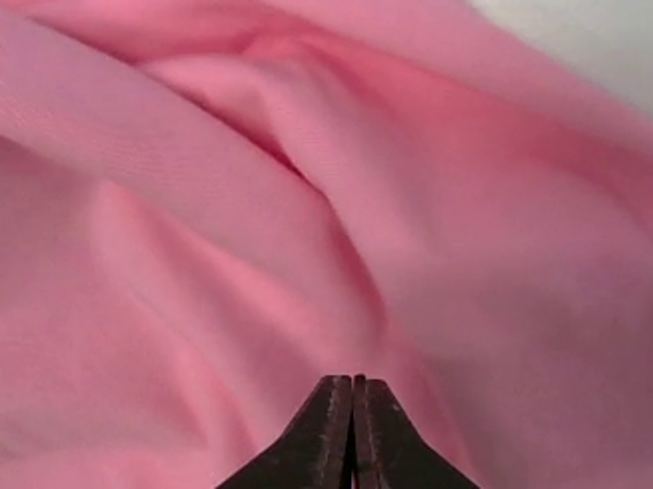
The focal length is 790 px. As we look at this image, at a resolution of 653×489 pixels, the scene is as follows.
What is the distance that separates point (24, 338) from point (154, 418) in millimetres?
35

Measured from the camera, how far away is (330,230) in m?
0.17

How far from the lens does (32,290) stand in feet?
0.60

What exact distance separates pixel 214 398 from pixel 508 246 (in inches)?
2.89

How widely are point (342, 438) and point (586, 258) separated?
82 millimetres

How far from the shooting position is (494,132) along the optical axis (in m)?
0.17

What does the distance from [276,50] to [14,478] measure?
12.1 centimetres

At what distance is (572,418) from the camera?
6.69 inches

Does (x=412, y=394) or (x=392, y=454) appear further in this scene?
(x=412, y=394)

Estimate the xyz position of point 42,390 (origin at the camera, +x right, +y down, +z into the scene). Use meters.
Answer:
(-0.065, 0.033, 0.180)

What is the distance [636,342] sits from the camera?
167mm

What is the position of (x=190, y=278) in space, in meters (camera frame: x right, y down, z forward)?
(-0.030, 0.008, 0.175)

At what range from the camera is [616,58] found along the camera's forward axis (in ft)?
0.55

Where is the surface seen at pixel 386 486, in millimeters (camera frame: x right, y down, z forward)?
(7, 27, 88)

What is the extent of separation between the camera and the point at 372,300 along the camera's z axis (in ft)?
0.56

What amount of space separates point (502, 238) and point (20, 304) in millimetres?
109

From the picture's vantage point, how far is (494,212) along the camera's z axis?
0.551 feet

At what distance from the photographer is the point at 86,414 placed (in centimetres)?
18.1

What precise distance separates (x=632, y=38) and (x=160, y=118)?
3.97 inches

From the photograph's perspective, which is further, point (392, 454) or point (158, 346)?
point (158, 346)

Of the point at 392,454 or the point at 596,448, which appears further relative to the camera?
the point at 596,448
